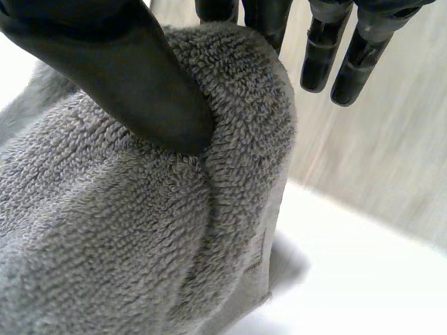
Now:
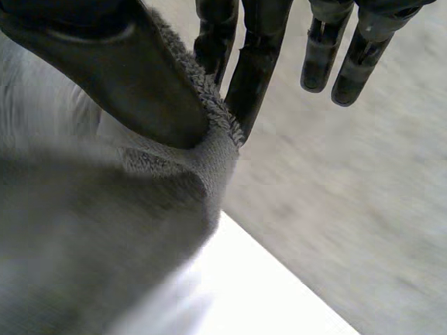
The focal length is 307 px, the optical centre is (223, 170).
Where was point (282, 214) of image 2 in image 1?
[414, 205]
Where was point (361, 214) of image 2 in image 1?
out of view
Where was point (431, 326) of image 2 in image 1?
out of view
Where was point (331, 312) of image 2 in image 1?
out of view
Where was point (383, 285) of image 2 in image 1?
out of view
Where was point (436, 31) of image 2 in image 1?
out of view
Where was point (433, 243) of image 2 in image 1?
out of view
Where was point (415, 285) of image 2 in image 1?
out of view
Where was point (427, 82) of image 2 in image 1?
out of view
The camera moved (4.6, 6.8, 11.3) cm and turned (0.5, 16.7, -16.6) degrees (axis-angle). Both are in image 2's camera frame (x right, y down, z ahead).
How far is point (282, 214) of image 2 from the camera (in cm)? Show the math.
In image 1: (414, 205)
Lens distortion: small
Without the rotation = (414, 205) rotated by (-0.5, -16.7, 16.6) degrees = (292, 239)
Disparity in y = 239 - 214 = 25 px
Pixels from centre = 239 - 170 = 69 px
Depth = (focal length × move down - pixels from centre × move ahead) / disparity = (307 × 6.8 - 69 × 11.3) / 25 = (2087.6 - 779.7) / 25 = 1307.9 / 25 = 52.3 cm
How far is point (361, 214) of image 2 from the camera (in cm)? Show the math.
In image 1: out of view, so can't triangulate
Depth by eye ≈ 47.3 cm
